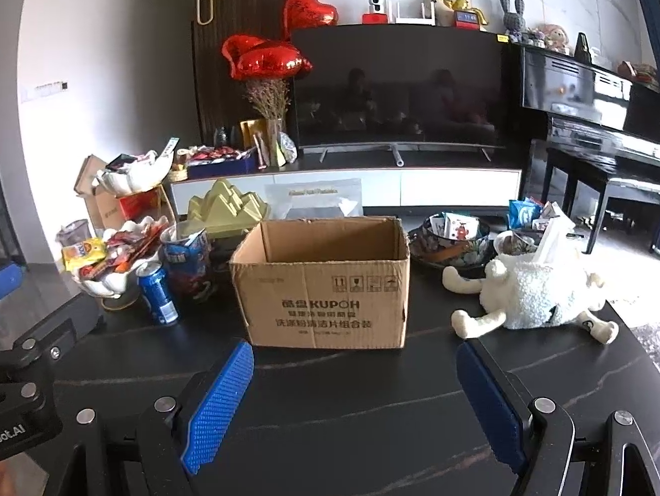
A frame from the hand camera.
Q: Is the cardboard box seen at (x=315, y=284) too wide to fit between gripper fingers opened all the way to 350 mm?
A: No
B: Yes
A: A
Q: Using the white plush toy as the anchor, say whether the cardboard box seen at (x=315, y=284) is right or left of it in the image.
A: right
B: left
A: B
